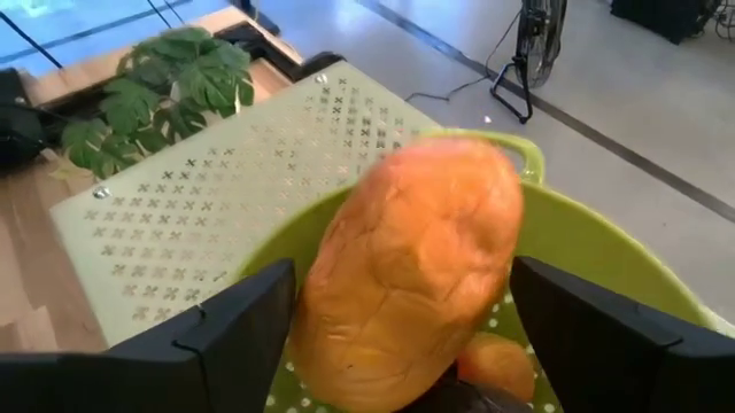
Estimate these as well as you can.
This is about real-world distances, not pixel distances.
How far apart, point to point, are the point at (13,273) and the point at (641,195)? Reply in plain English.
roughly 174.1 cm

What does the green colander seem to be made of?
It seems to be made of plastic.

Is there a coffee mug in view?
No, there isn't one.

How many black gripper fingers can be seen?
Two

